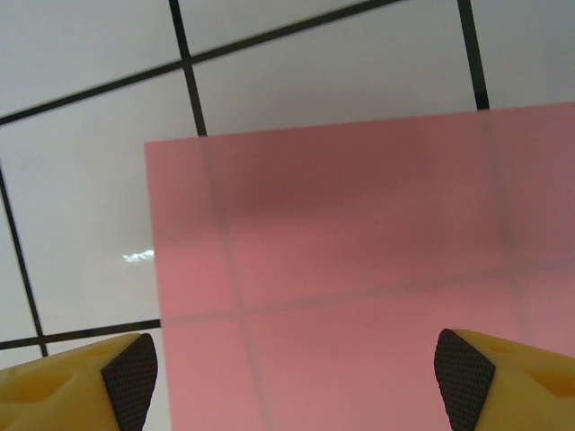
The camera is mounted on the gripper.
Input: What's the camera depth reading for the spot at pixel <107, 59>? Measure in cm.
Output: ~14.3 cm
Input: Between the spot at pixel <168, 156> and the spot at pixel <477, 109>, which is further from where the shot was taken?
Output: the spot at pixel <168, 156>
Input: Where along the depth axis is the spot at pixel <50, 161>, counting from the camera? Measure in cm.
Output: ~15.3 cm
